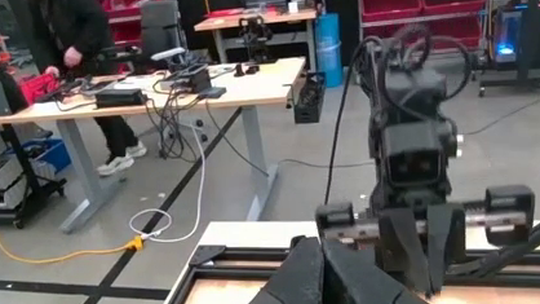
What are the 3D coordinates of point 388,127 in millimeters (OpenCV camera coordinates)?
(103, -21, 364)

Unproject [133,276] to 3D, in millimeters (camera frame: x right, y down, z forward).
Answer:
(-711, 649, 2155)

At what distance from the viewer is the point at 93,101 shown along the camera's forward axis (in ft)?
7.497

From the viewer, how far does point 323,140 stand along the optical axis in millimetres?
3355

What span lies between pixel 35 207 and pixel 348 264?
327.8cm

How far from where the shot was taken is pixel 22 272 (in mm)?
2319

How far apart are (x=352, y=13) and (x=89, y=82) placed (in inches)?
110.42

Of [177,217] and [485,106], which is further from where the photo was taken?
[485,106]

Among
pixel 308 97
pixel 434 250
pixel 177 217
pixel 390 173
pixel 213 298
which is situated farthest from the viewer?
pixel 177 217

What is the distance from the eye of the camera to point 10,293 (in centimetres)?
216.9

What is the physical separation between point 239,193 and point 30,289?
4.241 ft

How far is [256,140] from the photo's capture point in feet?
8.148

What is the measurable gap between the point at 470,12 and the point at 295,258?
4582 mm

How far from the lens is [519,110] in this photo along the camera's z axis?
333.5 cm

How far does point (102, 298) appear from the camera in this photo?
202.8 cm

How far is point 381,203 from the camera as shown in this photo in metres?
0.374

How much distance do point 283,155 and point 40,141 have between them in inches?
72.71

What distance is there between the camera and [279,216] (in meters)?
2.455

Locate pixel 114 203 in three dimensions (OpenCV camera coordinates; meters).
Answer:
(-1.069, 0.359, 2.885)

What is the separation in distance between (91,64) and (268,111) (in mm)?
1814

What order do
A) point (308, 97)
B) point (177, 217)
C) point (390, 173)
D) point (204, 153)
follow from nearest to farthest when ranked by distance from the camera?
point (390, 173) → point (308, 97) → point (177, 217) → point (204, 153)

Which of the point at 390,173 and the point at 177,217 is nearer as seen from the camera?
the point at 390,173

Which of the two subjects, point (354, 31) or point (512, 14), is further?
point (354, 31)
